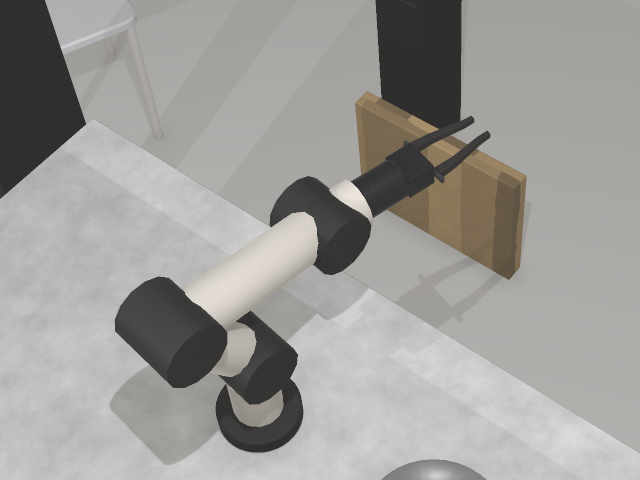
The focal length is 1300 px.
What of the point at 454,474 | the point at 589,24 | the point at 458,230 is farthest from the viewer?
the point at 589,24

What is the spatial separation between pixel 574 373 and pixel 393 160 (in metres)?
1.269

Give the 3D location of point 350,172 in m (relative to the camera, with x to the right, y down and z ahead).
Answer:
(0.083, -0.183, 3.528)

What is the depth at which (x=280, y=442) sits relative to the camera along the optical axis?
2052mm

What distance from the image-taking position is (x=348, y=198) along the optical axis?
1959mm

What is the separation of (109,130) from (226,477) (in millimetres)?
789

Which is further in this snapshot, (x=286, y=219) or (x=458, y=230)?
(x=458, y=230)

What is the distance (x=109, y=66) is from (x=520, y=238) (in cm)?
139.1

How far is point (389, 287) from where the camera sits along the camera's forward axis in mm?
3291

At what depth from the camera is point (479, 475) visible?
6.519ft

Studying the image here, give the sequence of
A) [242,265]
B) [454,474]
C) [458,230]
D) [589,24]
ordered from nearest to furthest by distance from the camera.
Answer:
[242,265], [454,474], [458,230], [589,24]

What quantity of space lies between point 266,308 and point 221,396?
204 millimetres

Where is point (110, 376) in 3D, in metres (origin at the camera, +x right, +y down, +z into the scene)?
(-0.349, 0.228, 2.172)

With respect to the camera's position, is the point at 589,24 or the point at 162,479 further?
the point at 589,24

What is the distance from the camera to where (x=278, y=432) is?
204.3 cm

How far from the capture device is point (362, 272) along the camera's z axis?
3325mm

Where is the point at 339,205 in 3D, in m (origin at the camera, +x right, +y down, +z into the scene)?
(0.029, -0.052, 1.944)

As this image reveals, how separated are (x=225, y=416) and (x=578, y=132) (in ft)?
5.915

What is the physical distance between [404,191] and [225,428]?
46.8 centimetres

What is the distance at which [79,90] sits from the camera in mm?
3797

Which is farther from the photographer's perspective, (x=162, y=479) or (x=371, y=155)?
(x=371, y=155)

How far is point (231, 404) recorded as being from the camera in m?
2.080

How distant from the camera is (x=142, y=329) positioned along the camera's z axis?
173.3 cm
